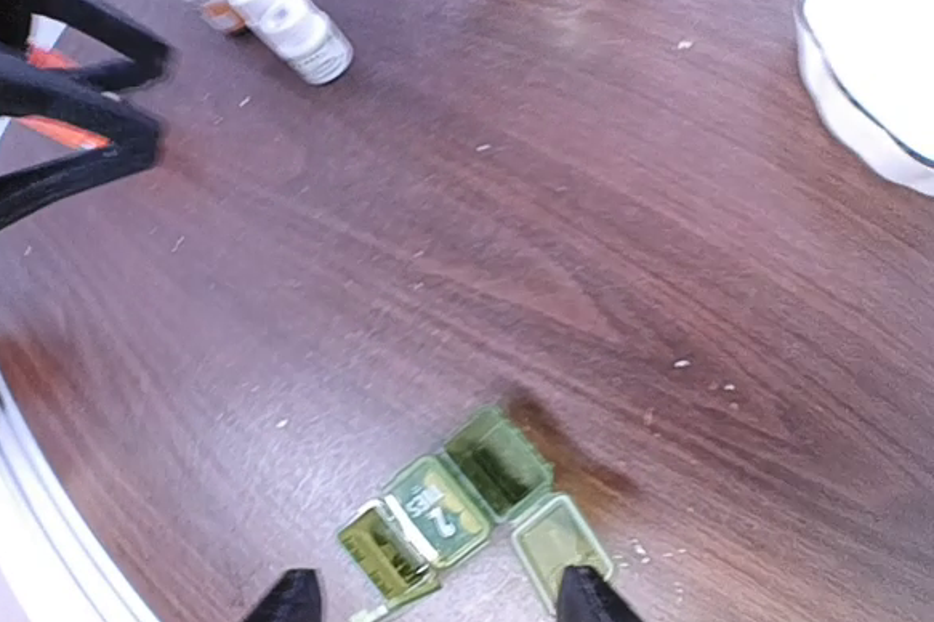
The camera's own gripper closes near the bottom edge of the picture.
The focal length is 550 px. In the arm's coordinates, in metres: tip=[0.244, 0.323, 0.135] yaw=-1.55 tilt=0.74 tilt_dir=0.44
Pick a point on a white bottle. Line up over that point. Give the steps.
White bottle: at (298, 31)
Going straight down, the gripper lands at: (535, 522)
Error right in the image ≈ -0.096 m
Error up in the image ≈ 0.228 m
Image right, in the arm's axes = (cos(yaw), sin(yaw)) = (cos(-1.55), sin(-1.55)) = (0.021, -1.000)
Image up, in the arm's axes = (-sin(yaw), cos(yaw)) = (1.000, 0.021)
Move = error right × image right + error up × image up = -0.096 × (0.021, -1.000) + 0.228 × (1.000, 0.021) = (0.226, 0.101) m
Target = tip + move = (0.244, 0.323) + (0.226, 0.101) = (0.470, 0.424) m
Distance to move = √(0.226² + 0.101²) = 0.248 m
Lined up before the move (within 0.02 m)? 0.248 ≥ 0.02, so no
